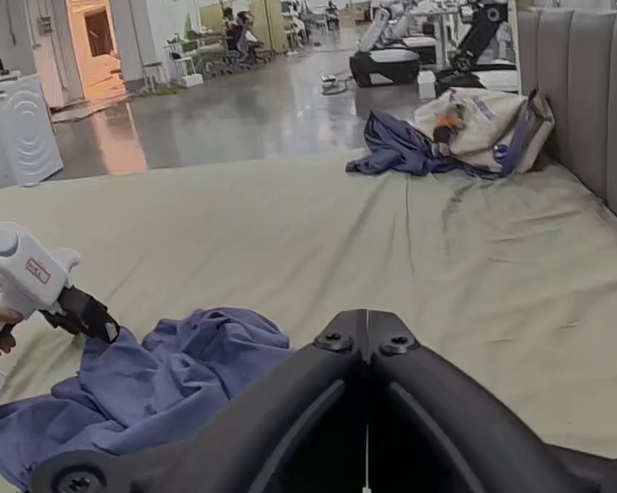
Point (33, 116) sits 9.2 ft from the camera.
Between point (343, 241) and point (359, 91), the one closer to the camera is point (343, 241).
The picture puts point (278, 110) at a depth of 12.6 ft.
